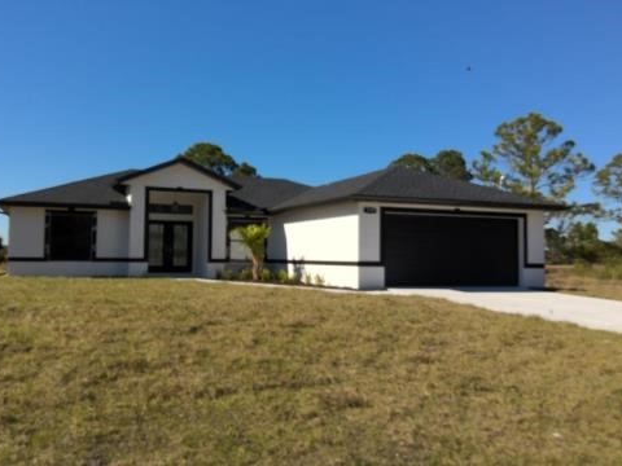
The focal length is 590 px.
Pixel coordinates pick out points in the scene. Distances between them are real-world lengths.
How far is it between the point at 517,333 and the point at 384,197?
7746 mm

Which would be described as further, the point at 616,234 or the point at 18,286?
the point at 616,234

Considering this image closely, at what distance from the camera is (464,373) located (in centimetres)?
729

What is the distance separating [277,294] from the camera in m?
12.7

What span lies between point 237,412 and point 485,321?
19.7 feet

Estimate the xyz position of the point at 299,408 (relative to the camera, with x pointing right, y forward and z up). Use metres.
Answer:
(-0.11, 5.87, -1.75)

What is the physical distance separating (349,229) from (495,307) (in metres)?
5.48

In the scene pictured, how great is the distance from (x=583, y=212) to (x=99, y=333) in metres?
39.9

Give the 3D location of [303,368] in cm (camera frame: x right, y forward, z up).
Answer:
(-9, 710, -163)

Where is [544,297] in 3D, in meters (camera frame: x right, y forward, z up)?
(6.01, 15.62, -1.66)

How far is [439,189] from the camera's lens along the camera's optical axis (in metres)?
18.9

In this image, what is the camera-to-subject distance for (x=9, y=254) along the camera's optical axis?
61.6 ft

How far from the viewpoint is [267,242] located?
74.9 feet

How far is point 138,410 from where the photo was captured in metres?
5.55

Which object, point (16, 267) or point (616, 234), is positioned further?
point (616, 234)

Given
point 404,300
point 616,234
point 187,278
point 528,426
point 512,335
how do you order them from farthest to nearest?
point 616,234, point 187,278, point 404,300, point 512,335, point 528,426

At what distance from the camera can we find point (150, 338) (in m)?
7.80

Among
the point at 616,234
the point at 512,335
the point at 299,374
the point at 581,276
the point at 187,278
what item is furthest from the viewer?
the point at 616,234

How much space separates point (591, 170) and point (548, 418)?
129 ft

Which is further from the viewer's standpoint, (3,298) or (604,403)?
(3,298)

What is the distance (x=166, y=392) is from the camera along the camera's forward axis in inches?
237

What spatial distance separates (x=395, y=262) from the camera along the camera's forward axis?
17.7 m

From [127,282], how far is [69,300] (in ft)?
16.1
